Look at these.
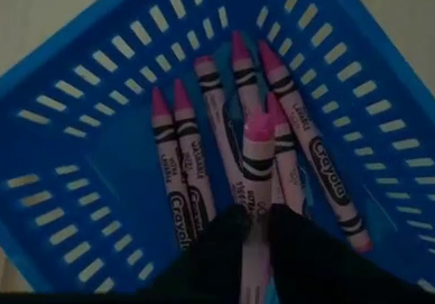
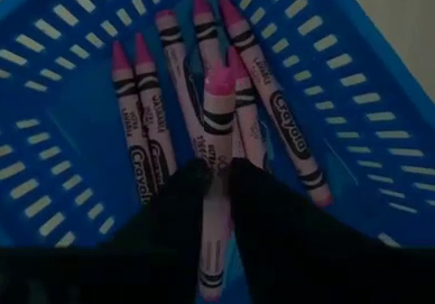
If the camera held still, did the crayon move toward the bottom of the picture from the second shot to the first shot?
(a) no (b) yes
(b)
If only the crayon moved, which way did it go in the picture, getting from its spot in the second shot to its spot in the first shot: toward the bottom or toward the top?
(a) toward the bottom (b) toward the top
(a)
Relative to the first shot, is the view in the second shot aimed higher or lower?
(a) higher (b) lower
(b)
